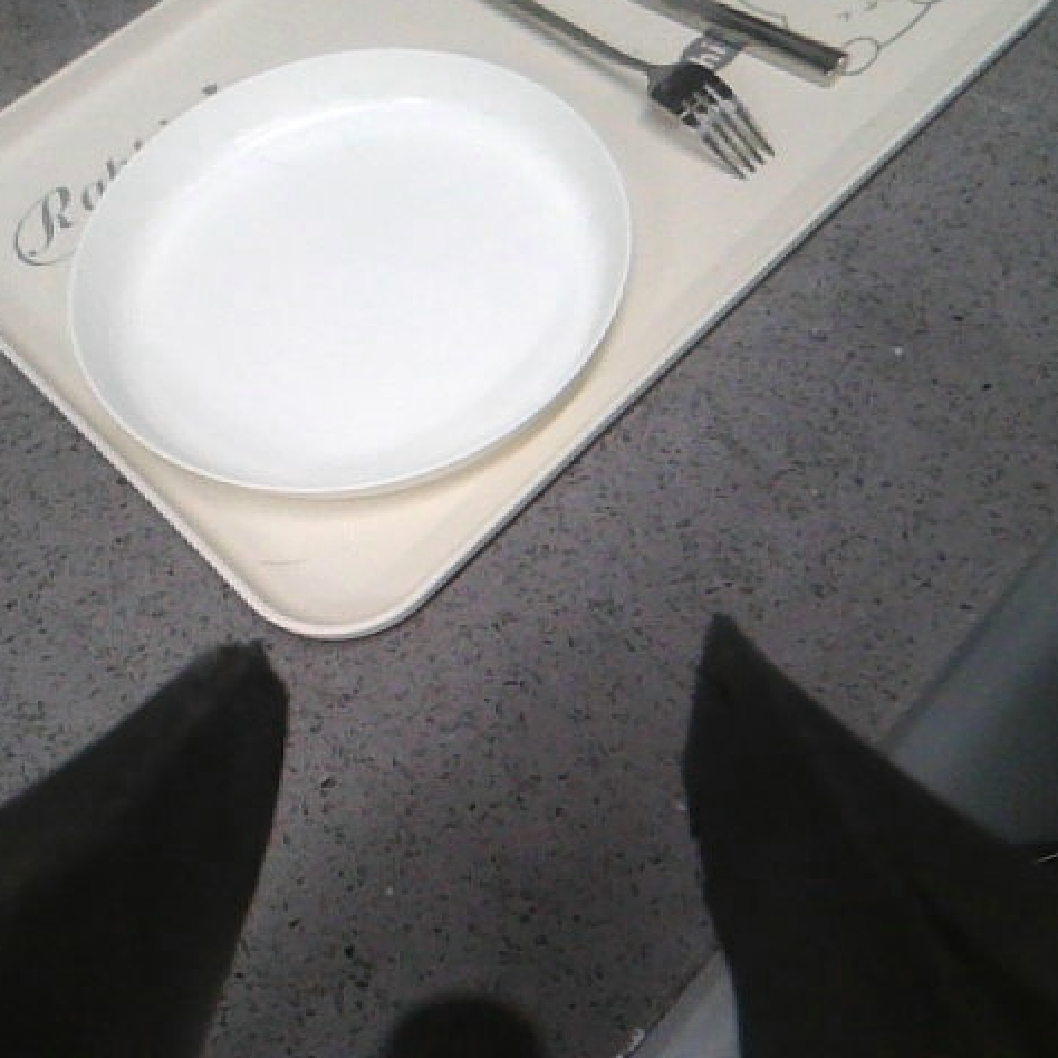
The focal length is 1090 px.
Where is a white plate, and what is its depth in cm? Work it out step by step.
Position in the image: (358, 264)
Opposite edges: (72, 272), (626, 272)
Span in pixels = 626 - 72 = 554 px
Actual span ≈ 18.2 cm
Distance = focal length × actual span / span in pixels = 1090 × 18.2 / 554 = 35.8 cm
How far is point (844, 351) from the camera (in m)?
0.338
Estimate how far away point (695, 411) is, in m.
0.334
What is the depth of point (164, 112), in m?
0.426
